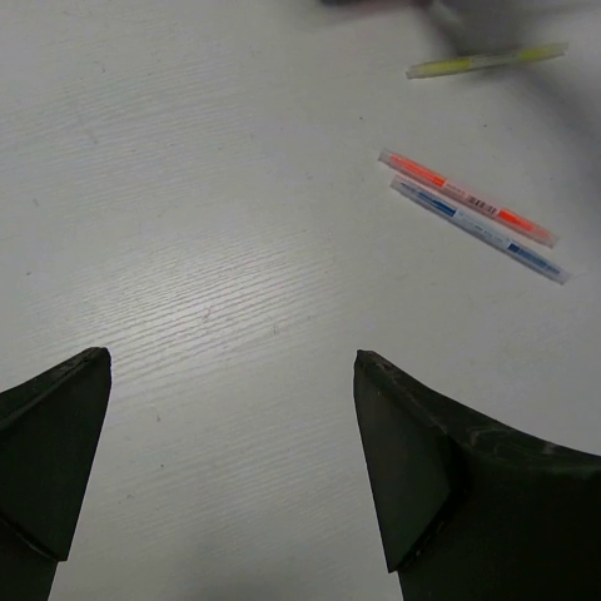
- Along the approach axis only, how far from the fingertips to the yellow stick, in millimetres?
- 352 millimetres.
- Along the approach axis only, how far from the fingertips to the orange pen, in millimetres?
- 223 millimetres.
- Is the orange pen leftward or rightward of the gripper?
- Right.
- In which direction and by how much should the end effector translate sideways to align with the yellow stick, in millimetres?
- 212 millimetres to the right.
